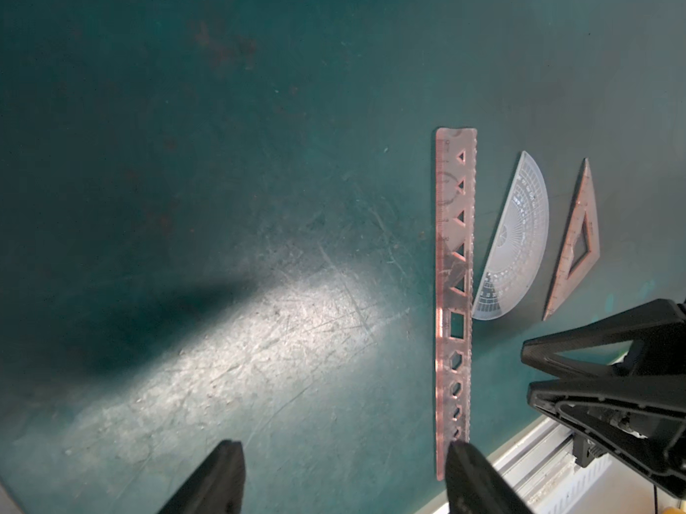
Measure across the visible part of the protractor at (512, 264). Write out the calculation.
Physical span: about 9.8 cm
Endpoints: (496, 318), (540, 172)
Span in the image = sqrt((540 - 496)^2 + (318 - 172)^2) = 152 px
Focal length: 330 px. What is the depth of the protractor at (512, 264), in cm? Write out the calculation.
Depth = focal length * physical span / span in the image = 330 * 9.8 / 152 = 21.3 cm
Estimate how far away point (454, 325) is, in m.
0.207
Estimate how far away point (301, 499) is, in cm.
17.0
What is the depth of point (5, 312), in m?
0.100
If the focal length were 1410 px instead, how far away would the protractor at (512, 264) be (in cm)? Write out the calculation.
Depth = focal length * physical span / span in the image = 1410 * 9.8 / 152 = 90.9 cm
